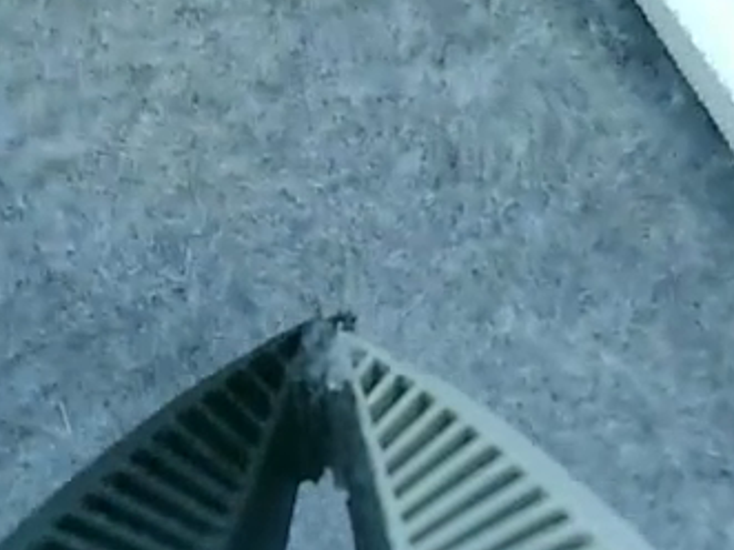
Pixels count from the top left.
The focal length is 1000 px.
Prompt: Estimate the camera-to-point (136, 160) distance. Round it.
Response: Approximately 17 centimeters.

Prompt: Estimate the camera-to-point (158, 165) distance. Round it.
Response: Approximately 17 centimeters.

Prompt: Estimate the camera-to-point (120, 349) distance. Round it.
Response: Approximately 17 centimeters.

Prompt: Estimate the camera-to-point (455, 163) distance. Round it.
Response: Approximately 16 centimeters.

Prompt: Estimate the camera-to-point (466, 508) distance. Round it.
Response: Approximately 10 centimeters.

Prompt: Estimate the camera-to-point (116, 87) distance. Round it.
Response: Approximately 18 centimeters.

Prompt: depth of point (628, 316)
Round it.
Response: Approximately 16 centimeters.

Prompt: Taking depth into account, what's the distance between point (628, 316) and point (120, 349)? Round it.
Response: Approximately 8 centimeters.

